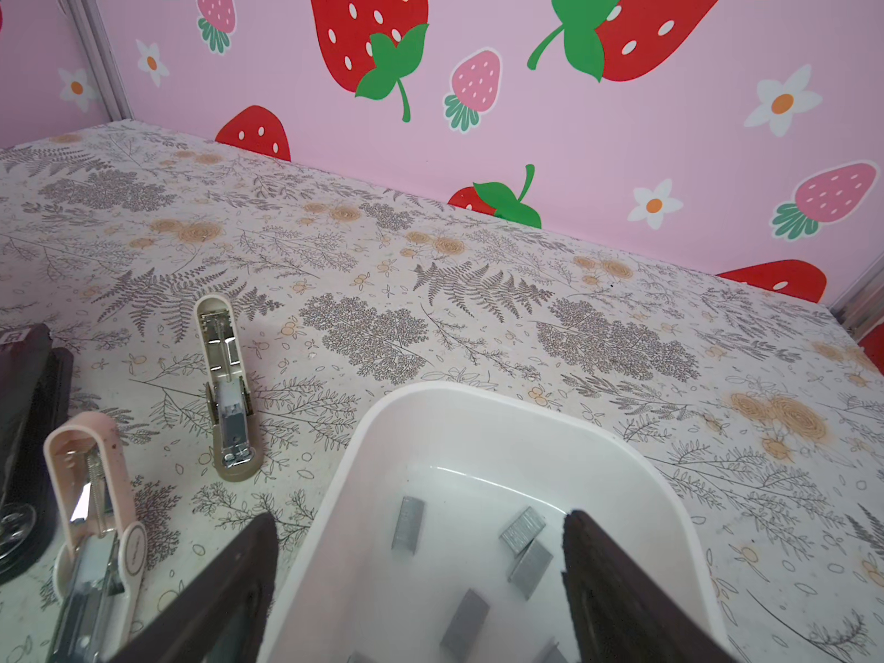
**Question:** What's the horizontal offset of the stapler at 101,560 from the tool tip in this view? [m] Count left as positive.
**Answer:** 0.148

**Question:** I'm the arm. In my wrist camera, how far is the stapler at 101,560 above or below where I'm pointing? [m] Positive means down.
**Answer:** 0.085

**Question:** how far till the fingertips are even with the stapler at 101,560
[m]
**Answer:** 0.048

